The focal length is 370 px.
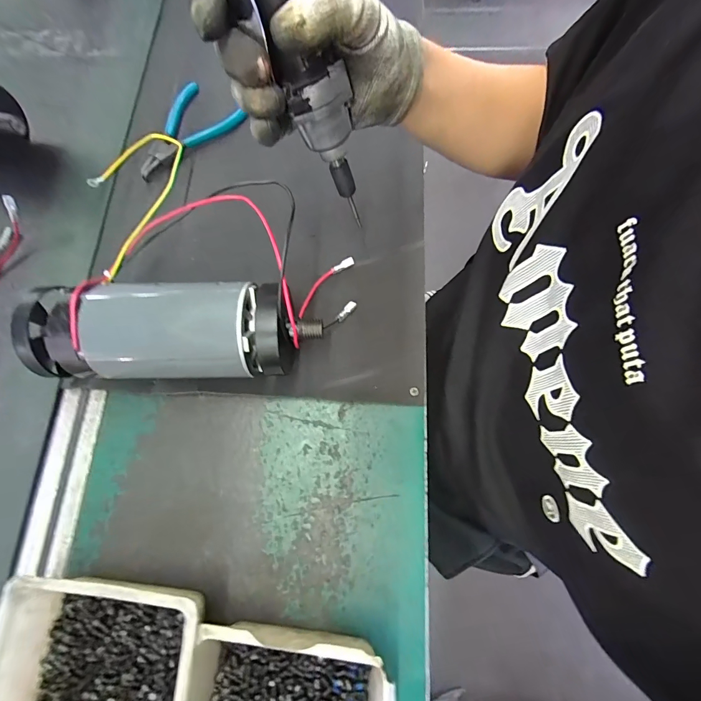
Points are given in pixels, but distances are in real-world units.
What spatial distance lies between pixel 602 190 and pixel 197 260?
0.354 meters

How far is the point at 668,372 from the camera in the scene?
0.157 metres

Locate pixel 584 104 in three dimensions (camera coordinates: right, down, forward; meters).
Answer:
(0.149, -0.156, 0.232)

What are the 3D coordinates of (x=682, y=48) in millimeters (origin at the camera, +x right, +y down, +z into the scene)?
(156, -142, 172)

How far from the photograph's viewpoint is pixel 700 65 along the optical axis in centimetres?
16.4

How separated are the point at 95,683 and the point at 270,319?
30.0cm

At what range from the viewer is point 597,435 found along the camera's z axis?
19.8 cm

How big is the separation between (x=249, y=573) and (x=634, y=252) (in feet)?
1.137

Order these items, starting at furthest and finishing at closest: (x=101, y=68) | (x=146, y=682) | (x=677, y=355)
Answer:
(x=101, y=68) > (x=146, y=682) > (x=677, y=355)

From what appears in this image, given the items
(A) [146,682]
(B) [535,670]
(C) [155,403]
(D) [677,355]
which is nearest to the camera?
(D) [677,355]

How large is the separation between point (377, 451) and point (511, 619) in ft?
2.959

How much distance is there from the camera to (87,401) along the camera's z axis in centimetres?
34.6

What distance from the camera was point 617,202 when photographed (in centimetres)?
19.2

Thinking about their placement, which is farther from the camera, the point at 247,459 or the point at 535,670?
the point at 535,670

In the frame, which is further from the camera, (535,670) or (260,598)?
(535,670)

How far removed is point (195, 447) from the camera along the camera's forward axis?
33.2 centimetres

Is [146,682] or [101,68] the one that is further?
[101,68]

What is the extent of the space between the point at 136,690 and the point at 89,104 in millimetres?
624

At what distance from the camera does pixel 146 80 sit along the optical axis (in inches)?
17.57

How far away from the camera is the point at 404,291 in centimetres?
36.7

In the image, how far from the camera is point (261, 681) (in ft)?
0.887

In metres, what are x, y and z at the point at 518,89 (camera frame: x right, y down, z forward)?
(0.151, -0.234, 0.328)

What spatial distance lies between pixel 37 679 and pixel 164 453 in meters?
0.174
